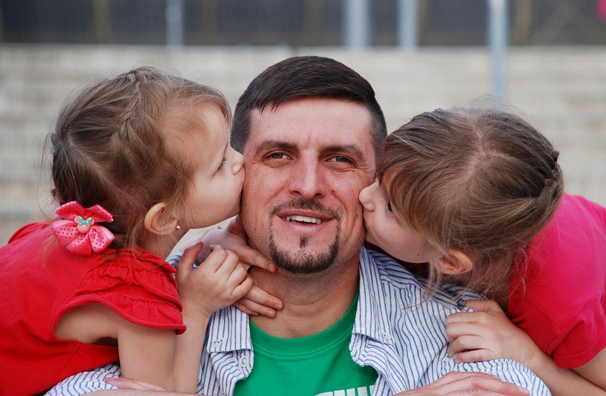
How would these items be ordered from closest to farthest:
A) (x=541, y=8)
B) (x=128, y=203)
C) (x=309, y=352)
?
(x=128, y=203)
(x=309, y=352)
(x=541, y=8)

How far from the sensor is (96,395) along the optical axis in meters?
2.02

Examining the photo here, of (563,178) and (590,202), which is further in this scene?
(590,202)

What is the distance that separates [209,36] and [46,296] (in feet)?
39.8

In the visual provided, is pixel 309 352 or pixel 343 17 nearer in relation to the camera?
pixel 309 352

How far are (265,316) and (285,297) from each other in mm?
103

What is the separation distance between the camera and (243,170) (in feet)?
8.15

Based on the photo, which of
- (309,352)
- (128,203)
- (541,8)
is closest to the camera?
(128,203)

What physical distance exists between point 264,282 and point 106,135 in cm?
87

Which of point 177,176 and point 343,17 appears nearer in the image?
point 177,176

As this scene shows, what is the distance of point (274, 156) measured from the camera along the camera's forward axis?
2.50 metres

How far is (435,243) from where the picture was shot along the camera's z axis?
2215 mm

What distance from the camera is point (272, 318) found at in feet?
8.42

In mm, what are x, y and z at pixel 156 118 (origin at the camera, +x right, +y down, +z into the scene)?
(-448, -243, 2113)

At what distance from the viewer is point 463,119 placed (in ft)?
7.38

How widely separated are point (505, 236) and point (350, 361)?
745 mm

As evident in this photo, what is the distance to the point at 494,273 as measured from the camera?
7.55 ft

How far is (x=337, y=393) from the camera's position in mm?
2428

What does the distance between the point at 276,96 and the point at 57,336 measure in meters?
1.11

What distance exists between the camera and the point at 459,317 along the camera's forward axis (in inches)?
93.9

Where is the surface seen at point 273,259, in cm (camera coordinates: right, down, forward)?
(-10, 22, 244)

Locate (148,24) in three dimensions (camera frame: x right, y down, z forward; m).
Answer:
(-2.97, -3.35, 13.27)

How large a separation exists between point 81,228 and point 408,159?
1.04m
